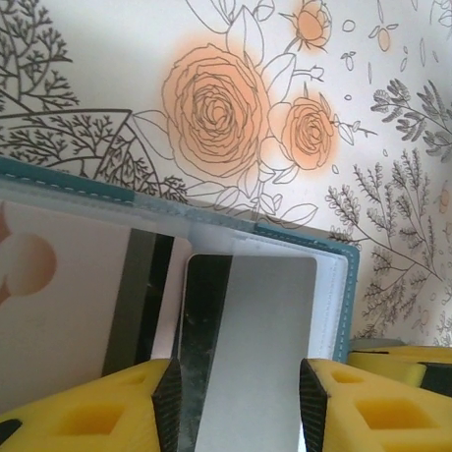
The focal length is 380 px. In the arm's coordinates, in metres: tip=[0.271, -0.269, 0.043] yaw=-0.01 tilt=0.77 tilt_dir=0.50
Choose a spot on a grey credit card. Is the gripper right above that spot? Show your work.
Grey credit card: at (254, 324)
Where the gripper would land: (187, 347)
Error right in the picture ≈ 0.026 m
Error up in the picture ≈ 0.001 m
Picture right, in the arm's axes = (cos(yaw), sin(yaw)) = (cos(-0.01), sin(-0.01)) = (1.000, -0.010)
Picture up, in the arm's axes = (-sin(yaw), cos(yaw)) = (0.010, 1.000)
Move = error right · picture right + error up · picture up = 0.026 · (1.000, -0.010) + 0.001 · (0.010, 1.000) = (0.026, 0.001) m
Goal = tip + move = (0.271, -0.269) + (0.026, 0.001) = (0.297, -0.268) m
Distance to move = √(0.026² + 0.001²) = 0.026 m
Lined up (within 0.02 m)? 0.026 ≥ 0.02, so no
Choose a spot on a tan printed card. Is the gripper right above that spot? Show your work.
Tan printed card: at (24, 285)
Where the gripper would land: (187, 347)
Error right in the picture ≈ -0.041 m
Error up in the picture ≈ 0.026 m
Picture right, in the arm's axes = (cos(yaw), sin(yaw)) = (cos(-0.01), sin(-0.01)) = (1.000, -0.010)
Picture up, in the arm's axes = (-sin(yaw), cos(yaw)) = (0.010, 1.000)
Move = error right · picture right + error up · picture up = -0.041 · (1.000, -0.010) + 0.026 · (0.010, 1.000) = (-0.041, 0.026) m
Goal = tip + move = (0.271, -0.269) + (-0.041, 0.026) = (0.230, -0.243) m
Distance to move = √((-0.041)² + 0.026²) = 0.049 m
Lined up (within 0.02 m)? 0.049 ≥ 0.02, so no
